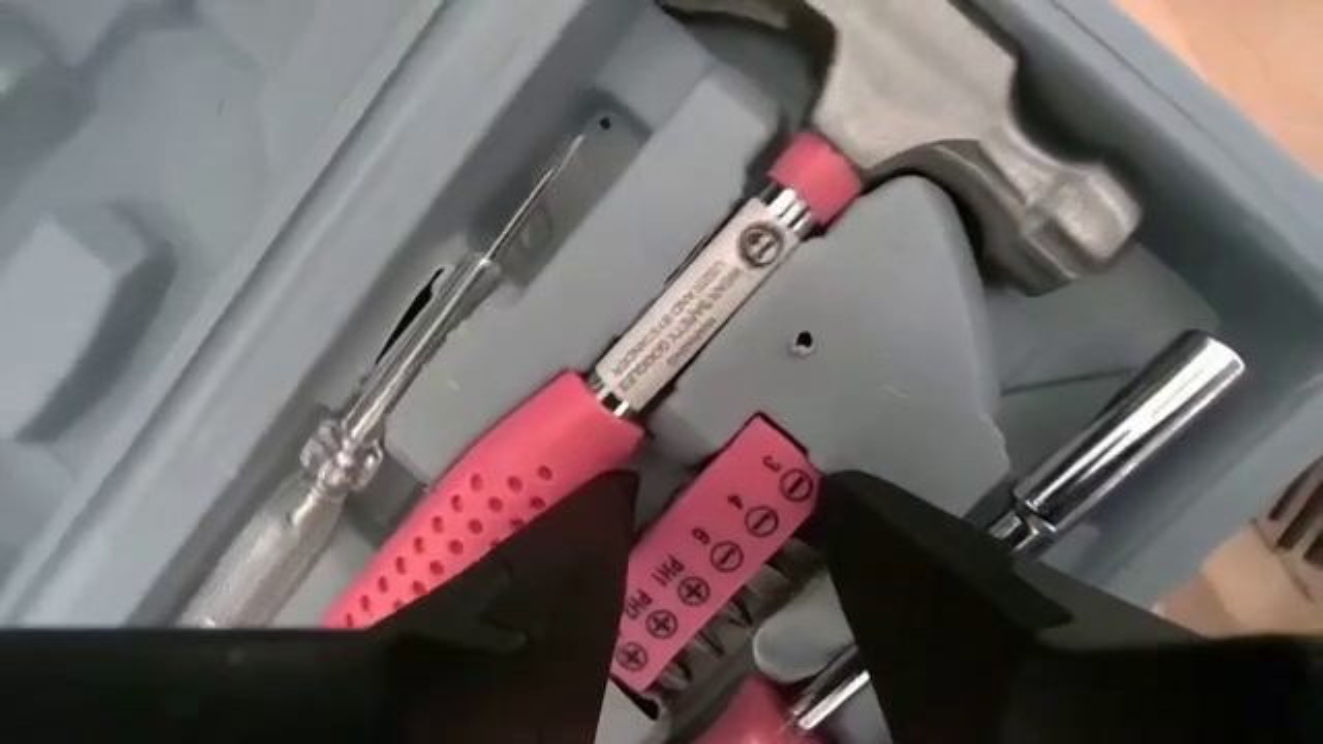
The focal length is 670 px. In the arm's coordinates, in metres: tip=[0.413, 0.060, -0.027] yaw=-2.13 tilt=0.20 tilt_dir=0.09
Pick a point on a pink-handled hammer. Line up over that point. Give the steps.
Pink-handled hammer: pixel (685, 333)
Where the gripper would land: (728, 489)
Gap right in the picture: about -0.006 m
Gap up in the picture: about 0.028 m
Picture right, in the arm's axes = (cos(yaw), sin(yaw)) = (cos(-2.13), sin(-2.13)) = (-0.531, -0.848)
Picture up, in the arm's axes = (-sin(yaw), cos(yaw)) = (0.848, -0.531)
Move = gap right * picture right + gap up * picture up = -0.006 * (-0.531, -0.848) + 0.028 * (0.848, -0.531) = (0.027, -0.010) m
New position = tip + move = (0.413, 0.060) + (0.027, -0.010) = (0.440, 0.050) m
Distance to move = sqrt(0.027^2 + (-0.010)^2) = 0.029 m
Lined up before moving (within 0.02 m)? 0.029 >= 0.02, so no
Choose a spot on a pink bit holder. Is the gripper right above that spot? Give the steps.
Pink bit holder: pixel (716, 548)
Where the gripper would land: (728, 489)
Gap right in the picture: about -0.001 m
Gap up in the picture: about -0.002 m
Picture right, in the arm's axes = (cos(yaw), sin(yaw)) = (cos(-2.13), sin(-2.13)) = (-0.531, -0.848)
Picture up, in the arm's axes = (-sin(yaw), cos(yaw)) = (0.848, -0.531)
Move = gap right * picture right + gap up * picture up = -0.001 * (-0.531, -0.848) + (-0.002) * (0.848, -0.531) = (-0.001, 0.002) m
New position = tip + move = (0.413, 0.060) + (-0.001, 0.002) = (0.412, 0.062) m
Distance to move = sqrt((-0.001)^2 + 0.002^2) = 0.002 m
Lined up (within 0.02 m)? 0.002 < 0.02, so yes
